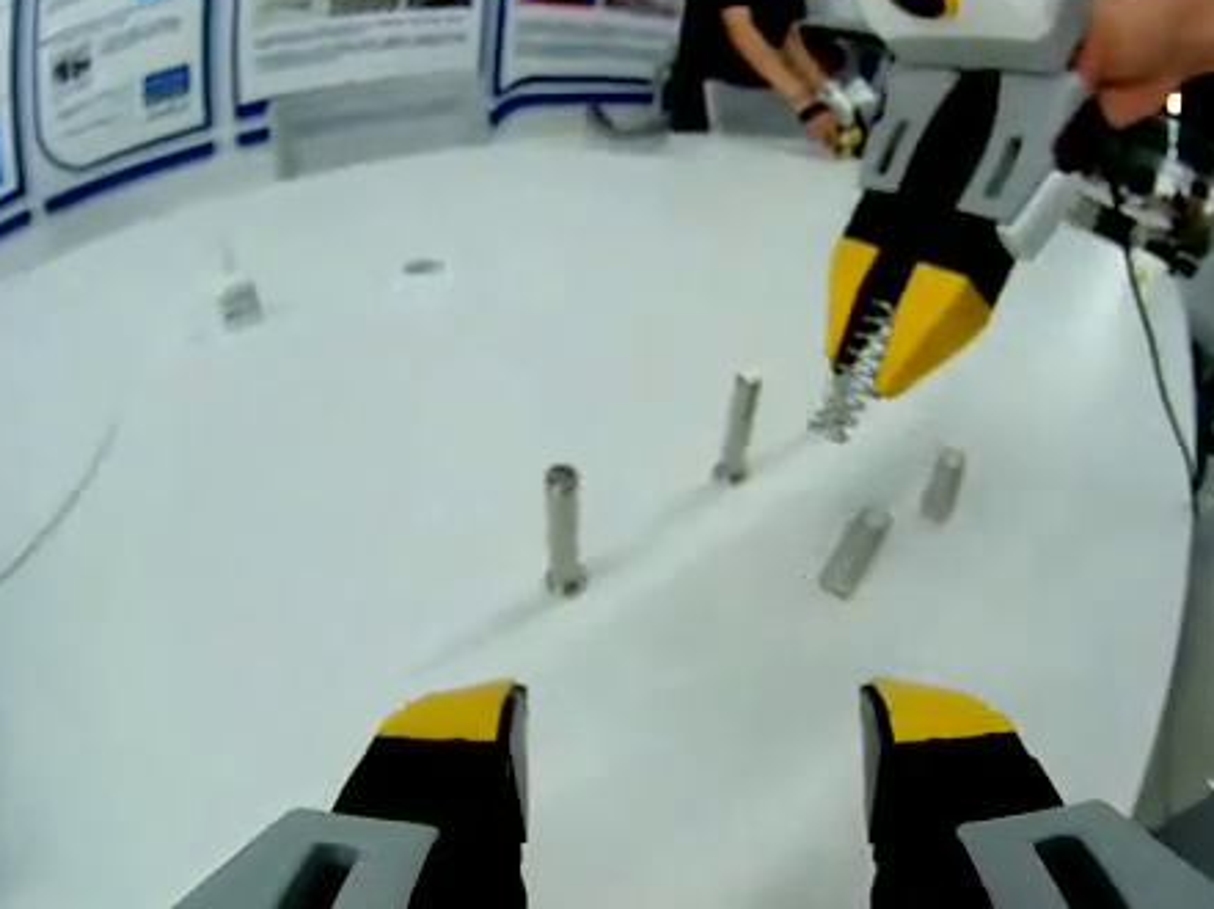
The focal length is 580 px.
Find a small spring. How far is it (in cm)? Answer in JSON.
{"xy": [854, 381], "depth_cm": 19.3}
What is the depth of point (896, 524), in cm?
27.5
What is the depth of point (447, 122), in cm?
93.4
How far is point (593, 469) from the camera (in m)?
0.283
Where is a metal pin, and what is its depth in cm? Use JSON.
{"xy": [854, 552], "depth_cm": 24.6}
